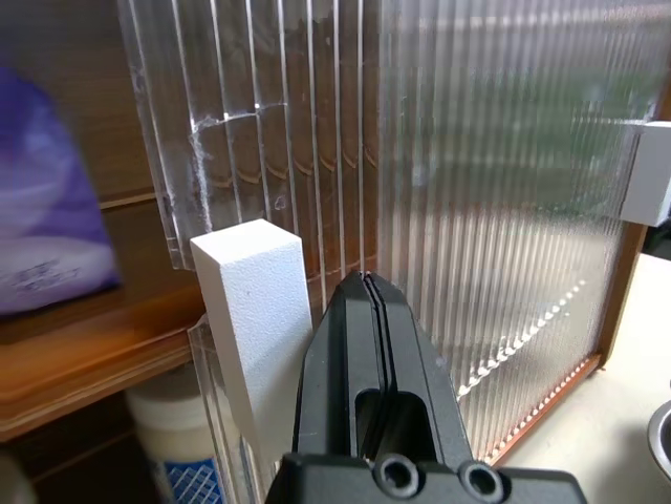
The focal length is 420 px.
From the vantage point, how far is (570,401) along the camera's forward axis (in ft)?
0.997

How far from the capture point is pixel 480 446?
0.216 meters

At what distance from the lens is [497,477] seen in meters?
0.059

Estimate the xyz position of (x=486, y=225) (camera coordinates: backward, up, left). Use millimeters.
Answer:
(-156, 11, -57)

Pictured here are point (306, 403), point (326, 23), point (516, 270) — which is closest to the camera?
point (306, 403)

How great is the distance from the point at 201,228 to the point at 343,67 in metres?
0.060

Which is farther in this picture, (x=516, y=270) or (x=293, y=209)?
(x=516, y=270)

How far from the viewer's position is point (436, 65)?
12.0 centimetres

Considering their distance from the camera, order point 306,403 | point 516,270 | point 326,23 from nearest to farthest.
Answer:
1. point 306,403
2. point 326,23
3. point 516,270

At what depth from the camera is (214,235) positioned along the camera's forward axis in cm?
9.4

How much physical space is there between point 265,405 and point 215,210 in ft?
0.163

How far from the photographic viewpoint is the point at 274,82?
10.1cm

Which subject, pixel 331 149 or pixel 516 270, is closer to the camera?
pixel 331 149

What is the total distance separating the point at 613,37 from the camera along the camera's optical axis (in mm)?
181

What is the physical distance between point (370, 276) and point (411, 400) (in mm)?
42

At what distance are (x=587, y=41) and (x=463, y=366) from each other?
0.145 m

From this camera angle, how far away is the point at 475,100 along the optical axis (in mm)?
133

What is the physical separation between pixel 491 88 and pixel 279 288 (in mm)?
101

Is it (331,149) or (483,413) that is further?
(483,413)

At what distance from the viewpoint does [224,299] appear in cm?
8.4

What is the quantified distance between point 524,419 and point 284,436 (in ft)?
0.637

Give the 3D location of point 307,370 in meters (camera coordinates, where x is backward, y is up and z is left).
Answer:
(-0.073, -0.021, 0.005)

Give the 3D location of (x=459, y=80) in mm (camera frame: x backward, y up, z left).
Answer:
(-127, 54, -38)
